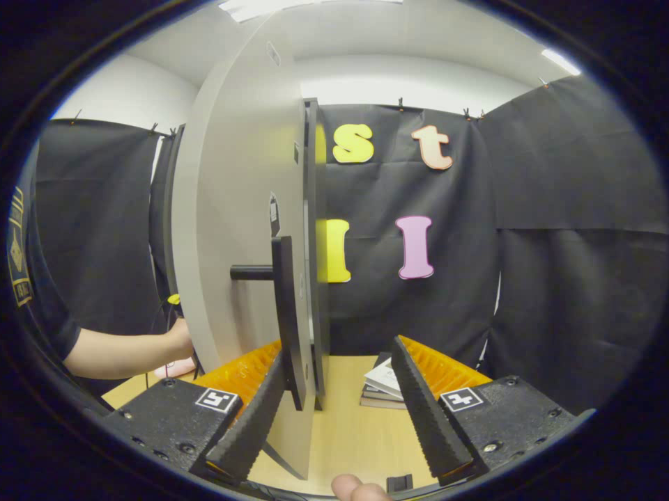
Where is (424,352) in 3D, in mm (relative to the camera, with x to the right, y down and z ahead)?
(54, 70, 115)

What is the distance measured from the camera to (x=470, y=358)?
82.4 centimetres

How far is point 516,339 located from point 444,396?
1.01 metres

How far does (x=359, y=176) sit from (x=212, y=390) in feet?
3.00

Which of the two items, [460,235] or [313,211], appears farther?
[460,235]

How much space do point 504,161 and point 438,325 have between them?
879 millimetres

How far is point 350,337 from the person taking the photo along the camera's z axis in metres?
0.87

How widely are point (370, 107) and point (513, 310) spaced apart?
4.064 ft

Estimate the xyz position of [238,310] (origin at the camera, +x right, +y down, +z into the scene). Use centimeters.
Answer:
(-6.4, 4.5, 13.4)

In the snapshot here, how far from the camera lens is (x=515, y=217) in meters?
0.68

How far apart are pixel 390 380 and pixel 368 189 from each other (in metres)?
0.78

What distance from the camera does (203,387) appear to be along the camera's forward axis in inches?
2.53

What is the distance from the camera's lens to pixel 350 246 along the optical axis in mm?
870

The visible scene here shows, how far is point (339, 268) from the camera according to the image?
2.850 ft

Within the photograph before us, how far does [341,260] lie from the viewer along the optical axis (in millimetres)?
868

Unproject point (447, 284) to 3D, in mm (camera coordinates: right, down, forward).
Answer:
(467, 159, 827)

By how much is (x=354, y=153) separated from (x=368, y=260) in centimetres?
52.1

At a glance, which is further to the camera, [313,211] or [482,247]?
[482,247]

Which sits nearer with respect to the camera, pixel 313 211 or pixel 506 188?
pixel 313 211

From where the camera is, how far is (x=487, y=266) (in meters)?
0.80

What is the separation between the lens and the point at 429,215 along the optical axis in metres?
0.83
